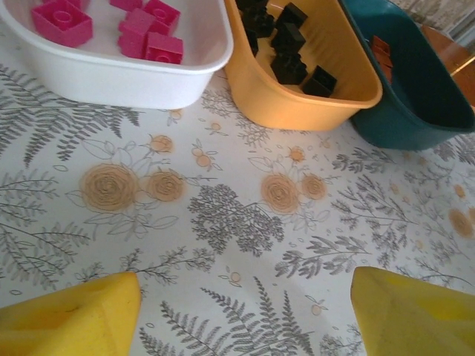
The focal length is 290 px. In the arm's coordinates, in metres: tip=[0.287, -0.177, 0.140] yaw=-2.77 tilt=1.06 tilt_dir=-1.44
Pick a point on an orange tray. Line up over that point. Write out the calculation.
Orange tray: at (297, 107)
Spot straight below the gripper: (171, 320)
Offset right in the picture ≈ 0.082 m
Offset up in the picture ≈ 0.173 m
Picture right, in the arm's axes = (cos(yaw), sin(yaw)) = (cos(-2.77), sin(-2.77)) = (-0.932, -0.363)
Picture up, in the arm's axes = (-sin(yaw), cos(yaw)) = (0.363, -0.932)
Move = offset right × picture right + offset up × picture up = 0.082 × (-0.932, -0.363) + 0.173 × (0.363, -0.932) = (-0.014, -0.191) m
Goal = tip + move = (0.287, -0.177) + (-0.014, -0.191) = (0.273, -0.368) m
Distance to move = √((-0.014)² + (-0.191)²) = 0.192 m
Already lined up (within 0.02 m)? 0.192 ≥ 0.02, so no
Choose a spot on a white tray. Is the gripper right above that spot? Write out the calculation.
White tray: at (111, 78)
Spot straight below the gripper: (171, 320)
Offset right in the picture ≈ -0.071 m
Offset up in the picture ≈ 0.150 m
Picture right, in the arm's axes = (cos(yaw), sin(yaw)) = (cos(-2.77), sin(-2.77)) = (-0.932, -0.363)
Picture up, in the arm's axes = (-sin(yaw), cos(yaw)) = (0.363, -0.932)
Move = offset right × picture right + offset up × picture up = -0.071 × (-0.932, -0.363) + 0.150 × (0.363, -0.932) = (0.121, -0.114) m
Goal = tip + move = (0.287, -0.177) + (0.121, -0.114) = (0.408, -0.291) m
Distance to move = √(0.121² + (-0.114)²) = 0.166 m
Lined up (within 0.02 m)? 0.166 ≥ 0.02, so no
